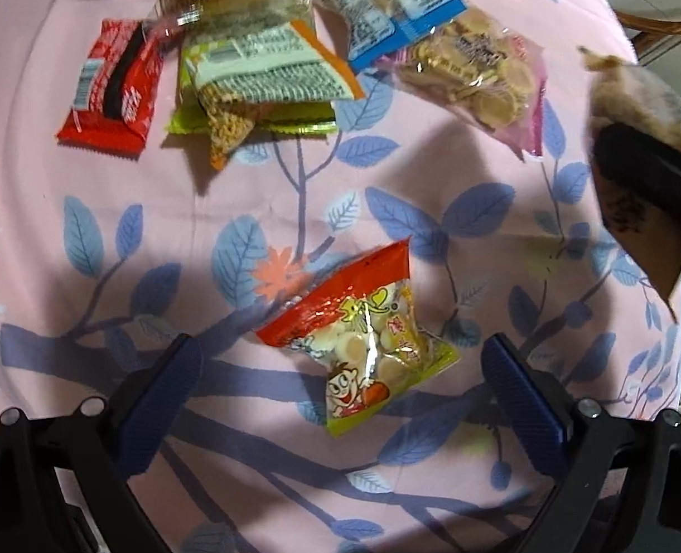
[request] 22 cm — is point <128, 113> closer than that to the camera?
A. No
B. Yes
[reply] B. Yes
[request] How far does point <391, 181> lie from the point of view of this shot?
A. 16.5 cm
B. 48.8 cm
C. 28.4 cm
[reply] A. 16.5 cm
[request] is point <532, 434> behind point <433, 185> depth-wise
A. No
B. Yes
[reply] A. No
[request] How far is point <157, 89> from where the picture was taken?
A. 6.5 cm
B. 14.3 cm
[reply] B. 14.3 cm
[request] How far off is point <433, 185> from point <532, 434>?
A. 60.3 cm
B. 129.9 cm
C. 28.0 cm
D. 13.0 cm
[reply] D. 13.0 cm
[request] Compute the depth of point <195, 36> in camera coordinates.
A. 44.1 cm
B. 13.3 cm
C. 24.2 cm
[reply] B. 13.3 cm
